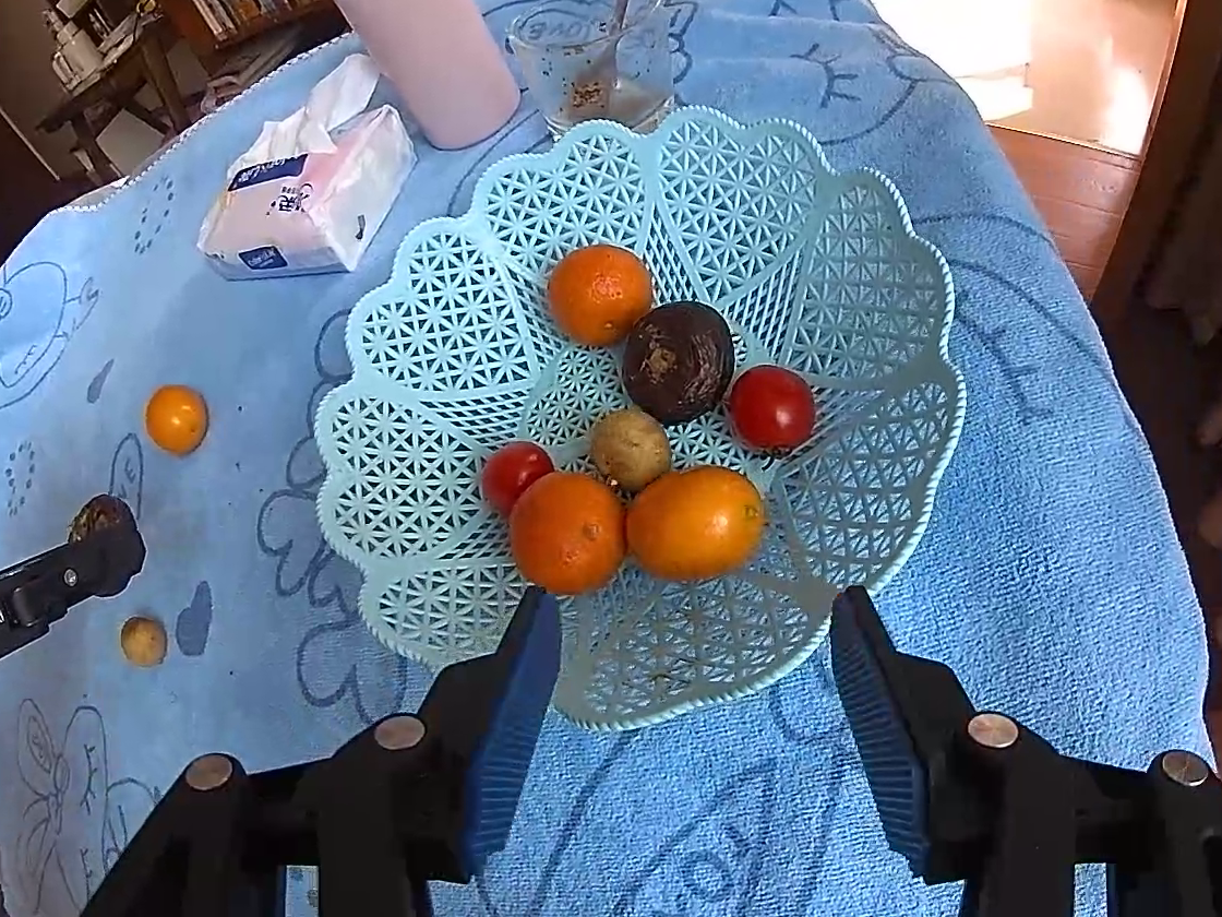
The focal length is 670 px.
The dark brown fruit at pixel (682,348) measures 4.0 cm across.
Going straight from the dark brown fruit at pixel (682,348) to the pale blue lattice basket at pixel (821,280) covers 5.6 cm.
